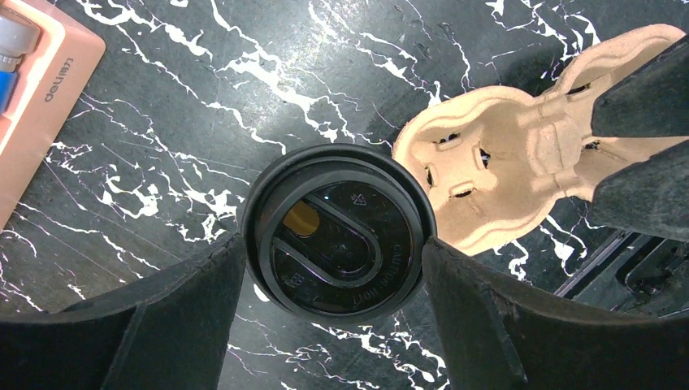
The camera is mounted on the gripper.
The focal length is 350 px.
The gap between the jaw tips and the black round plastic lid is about 0.4 in.
